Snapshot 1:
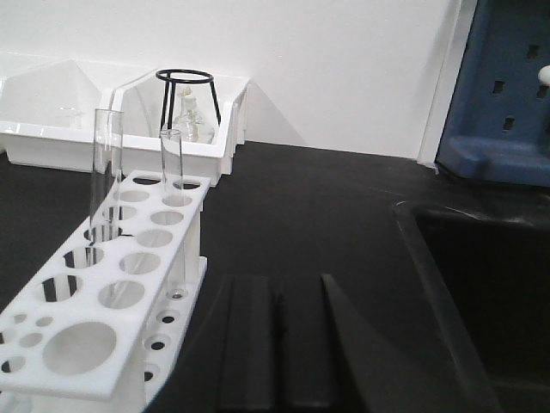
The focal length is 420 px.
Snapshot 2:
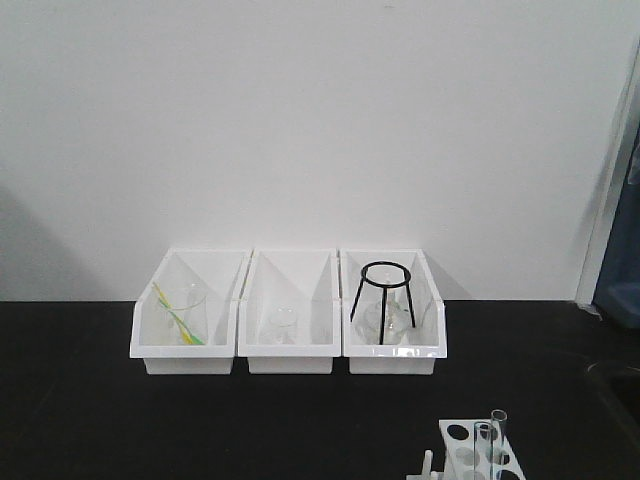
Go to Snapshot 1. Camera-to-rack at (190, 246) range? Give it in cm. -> 35.3 cm
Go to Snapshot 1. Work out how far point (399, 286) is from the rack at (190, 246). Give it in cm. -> 20.9 cm
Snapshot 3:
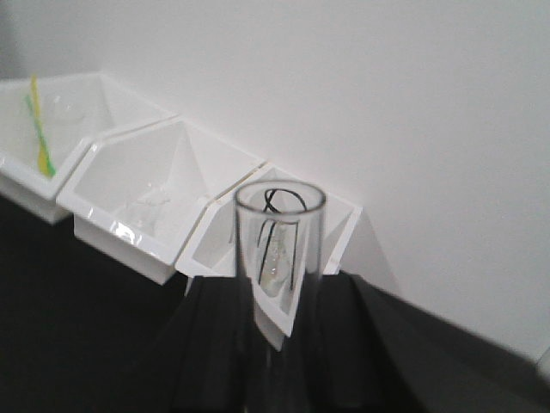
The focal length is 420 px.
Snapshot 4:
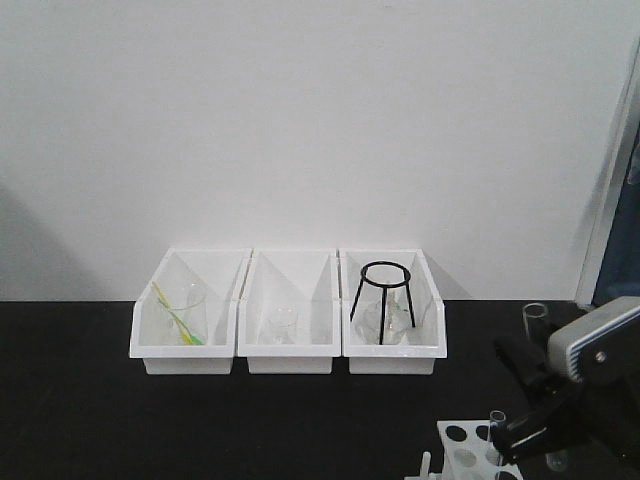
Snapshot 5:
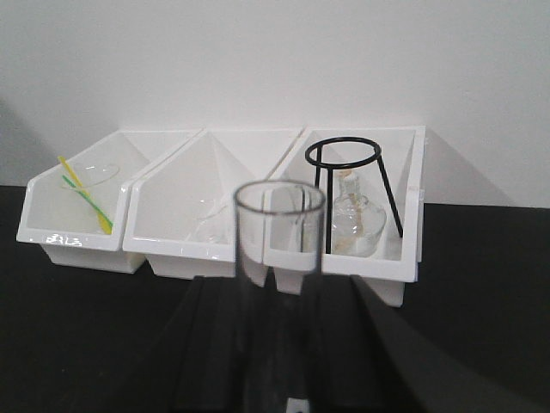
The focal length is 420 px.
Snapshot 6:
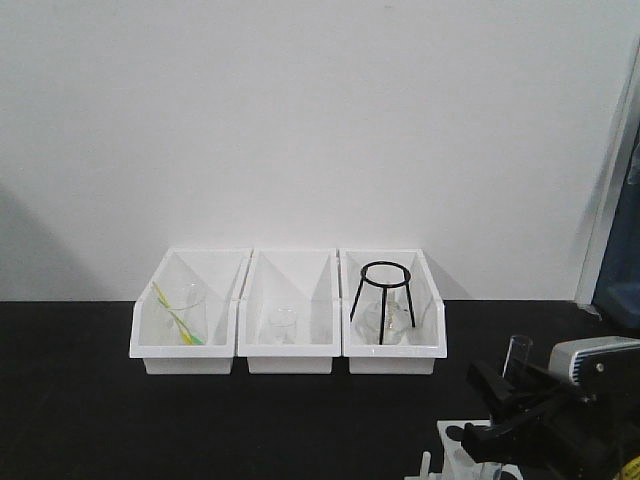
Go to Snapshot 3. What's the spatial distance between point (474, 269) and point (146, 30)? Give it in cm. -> 58.4 cm
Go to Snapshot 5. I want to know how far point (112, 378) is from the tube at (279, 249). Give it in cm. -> 35.1 cm
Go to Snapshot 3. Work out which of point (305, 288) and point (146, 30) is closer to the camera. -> point (305, 288)
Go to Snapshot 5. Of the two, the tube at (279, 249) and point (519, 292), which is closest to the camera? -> the tube at (279, 249)
